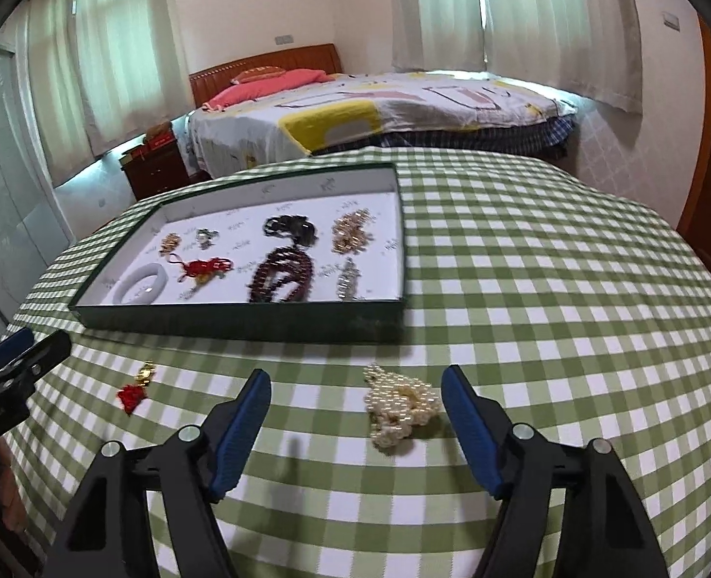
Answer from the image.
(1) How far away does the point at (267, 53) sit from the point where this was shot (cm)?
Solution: 188.5 centimetres or so.
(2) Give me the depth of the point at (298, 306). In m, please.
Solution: I'd estimate 0.156 metres.
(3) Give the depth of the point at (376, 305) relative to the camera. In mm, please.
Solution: I'd estimate 150 millimetres.
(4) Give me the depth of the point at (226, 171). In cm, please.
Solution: Close to 101.2 centimetres.
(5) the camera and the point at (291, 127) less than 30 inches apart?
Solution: yes
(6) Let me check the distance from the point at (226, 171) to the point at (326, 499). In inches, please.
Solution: Roughly 45.9 inches.
